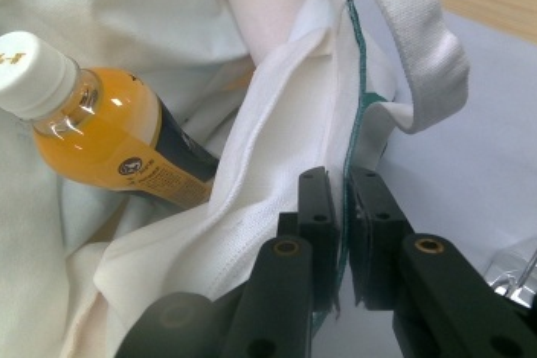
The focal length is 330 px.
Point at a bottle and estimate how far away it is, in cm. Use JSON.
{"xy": [112, 140], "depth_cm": 14.6}
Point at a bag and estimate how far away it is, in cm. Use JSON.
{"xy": [313, 118], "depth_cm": 14.1}
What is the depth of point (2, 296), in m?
0.178
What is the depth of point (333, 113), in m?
0.134
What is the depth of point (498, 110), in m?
0.253
